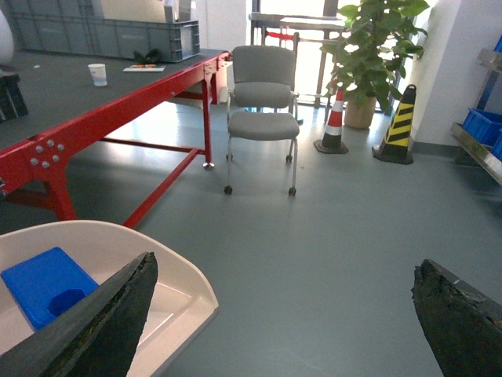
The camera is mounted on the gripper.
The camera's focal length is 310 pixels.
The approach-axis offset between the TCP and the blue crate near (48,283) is 9.7 centimetres.
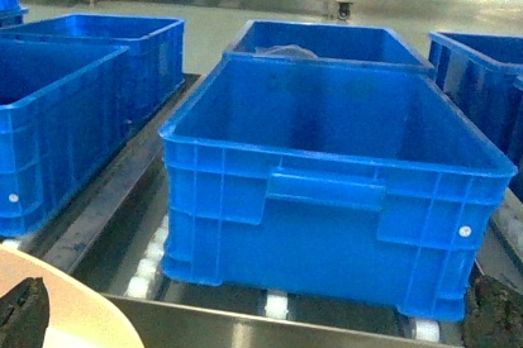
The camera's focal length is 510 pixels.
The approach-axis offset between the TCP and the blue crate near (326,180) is 31.3 centimetres.
